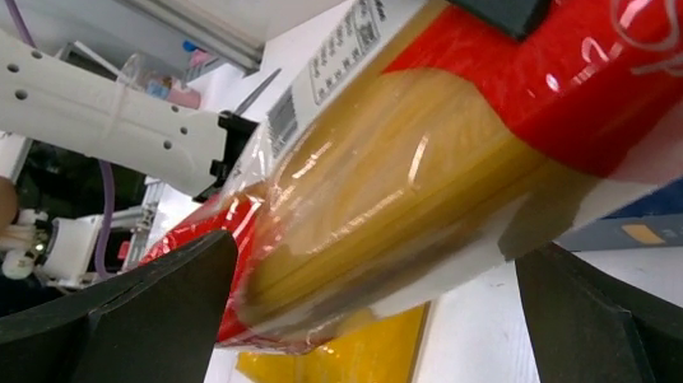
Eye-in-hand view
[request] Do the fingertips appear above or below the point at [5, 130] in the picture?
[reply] below
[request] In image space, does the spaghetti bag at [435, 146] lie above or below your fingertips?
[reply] above
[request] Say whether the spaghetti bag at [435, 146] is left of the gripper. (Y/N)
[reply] N
